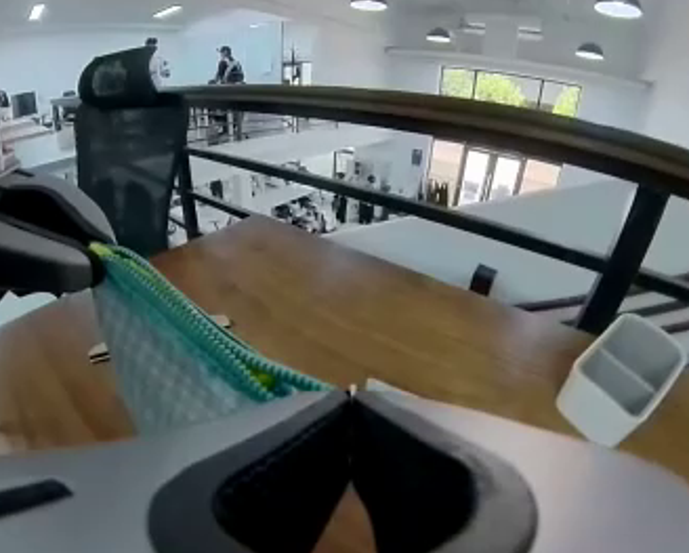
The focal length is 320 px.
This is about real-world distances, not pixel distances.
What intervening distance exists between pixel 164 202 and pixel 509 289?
2.176 m

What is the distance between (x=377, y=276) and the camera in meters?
0.530

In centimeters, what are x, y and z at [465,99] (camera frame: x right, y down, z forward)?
(21.8, -31.0, 48.7)

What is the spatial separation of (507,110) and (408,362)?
437mm

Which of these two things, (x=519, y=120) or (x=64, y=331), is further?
(x=519, y=120)

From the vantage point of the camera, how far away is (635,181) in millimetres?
392

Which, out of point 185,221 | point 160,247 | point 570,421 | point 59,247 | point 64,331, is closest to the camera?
point 59,247

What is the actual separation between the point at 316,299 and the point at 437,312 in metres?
0.181

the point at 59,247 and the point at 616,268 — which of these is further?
the point at 616,268

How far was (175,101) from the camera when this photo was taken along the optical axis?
73.9cm

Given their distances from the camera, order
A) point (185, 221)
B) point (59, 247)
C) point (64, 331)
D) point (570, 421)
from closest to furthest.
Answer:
point (59, 247), point (570, 421), point (64, 331), point (185, 221)

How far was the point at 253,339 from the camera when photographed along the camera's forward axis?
399mm

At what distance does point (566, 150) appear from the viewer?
428 mm

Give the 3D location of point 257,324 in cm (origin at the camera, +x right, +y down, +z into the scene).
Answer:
(-11.7, 6.6, 42.2)

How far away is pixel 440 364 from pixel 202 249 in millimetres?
462

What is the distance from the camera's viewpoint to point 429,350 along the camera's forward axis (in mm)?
395

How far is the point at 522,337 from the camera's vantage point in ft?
1.363

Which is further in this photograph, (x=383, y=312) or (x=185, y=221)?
(x=185, y=221)

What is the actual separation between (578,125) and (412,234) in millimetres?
1941

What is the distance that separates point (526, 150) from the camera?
0.471 m

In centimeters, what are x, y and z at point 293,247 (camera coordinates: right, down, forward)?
(-10.0, -5.6, 60.6)

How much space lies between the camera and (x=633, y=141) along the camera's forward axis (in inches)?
14.23

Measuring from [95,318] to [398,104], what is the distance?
0.628 m
